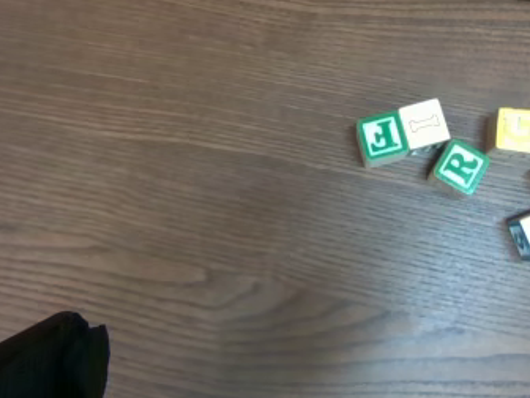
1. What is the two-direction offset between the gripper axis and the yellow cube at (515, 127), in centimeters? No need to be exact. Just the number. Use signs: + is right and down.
(12, 6)
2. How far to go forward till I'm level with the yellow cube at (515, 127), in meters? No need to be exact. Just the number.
0.26
